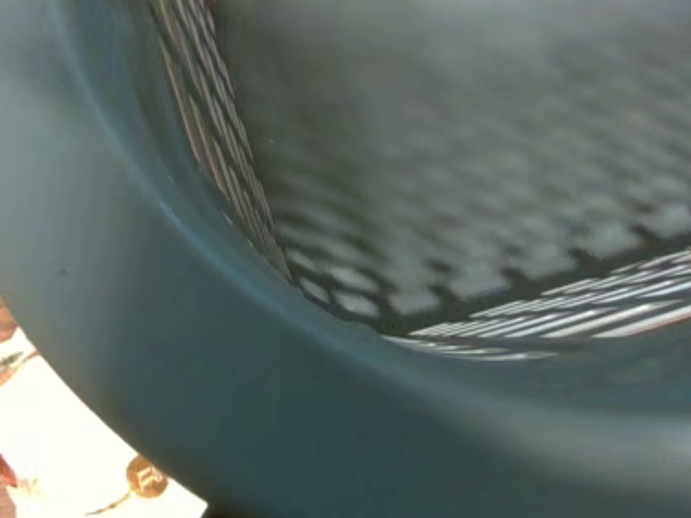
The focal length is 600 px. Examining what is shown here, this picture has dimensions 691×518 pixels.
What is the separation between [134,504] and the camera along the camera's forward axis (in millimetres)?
294

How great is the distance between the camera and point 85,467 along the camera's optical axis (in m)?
0.28

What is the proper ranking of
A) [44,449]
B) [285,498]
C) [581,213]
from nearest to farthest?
[285,498] < [44,449] < [581,213]

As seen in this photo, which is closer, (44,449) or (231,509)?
(231,509)

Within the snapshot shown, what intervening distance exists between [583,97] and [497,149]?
0.06 meters

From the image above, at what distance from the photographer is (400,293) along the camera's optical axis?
31.3 centimetres

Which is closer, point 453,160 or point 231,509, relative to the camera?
point 231,509

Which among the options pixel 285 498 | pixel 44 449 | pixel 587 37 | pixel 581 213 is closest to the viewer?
pixel 285 498

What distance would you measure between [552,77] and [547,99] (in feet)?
0.05

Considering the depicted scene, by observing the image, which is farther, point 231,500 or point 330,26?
point 330,26

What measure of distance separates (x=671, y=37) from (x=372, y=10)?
0.558ft

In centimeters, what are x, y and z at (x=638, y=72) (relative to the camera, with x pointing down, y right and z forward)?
(-10.5, 16.3, 35.3)

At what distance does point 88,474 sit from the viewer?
0.28 meters

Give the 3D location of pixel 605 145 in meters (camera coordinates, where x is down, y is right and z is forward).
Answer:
(-0.062, 0.140, 0.341)

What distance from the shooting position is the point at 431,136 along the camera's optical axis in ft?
1.10

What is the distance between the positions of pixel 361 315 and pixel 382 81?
0.13 metres

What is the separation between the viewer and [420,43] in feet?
1.14

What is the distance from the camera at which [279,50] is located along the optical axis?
13.20 inches

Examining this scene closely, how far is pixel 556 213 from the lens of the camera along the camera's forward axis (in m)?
0.33

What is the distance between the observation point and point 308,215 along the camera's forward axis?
1.045ft

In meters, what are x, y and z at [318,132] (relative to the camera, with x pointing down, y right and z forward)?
(-0.069, -0.016, 0.329)

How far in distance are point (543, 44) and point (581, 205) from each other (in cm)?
9.7
